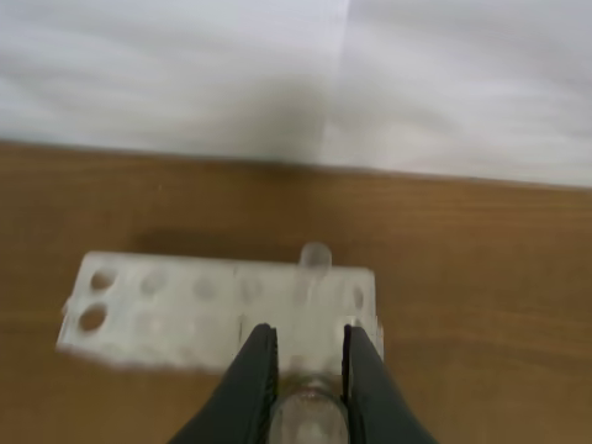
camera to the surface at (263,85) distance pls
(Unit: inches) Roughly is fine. 13 in.
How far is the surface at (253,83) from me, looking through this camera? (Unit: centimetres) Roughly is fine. 32 cm.
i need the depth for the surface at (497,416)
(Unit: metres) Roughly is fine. 0.30 m.
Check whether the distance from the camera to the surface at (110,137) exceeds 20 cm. Yes.
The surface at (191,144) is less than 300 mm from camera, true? No.
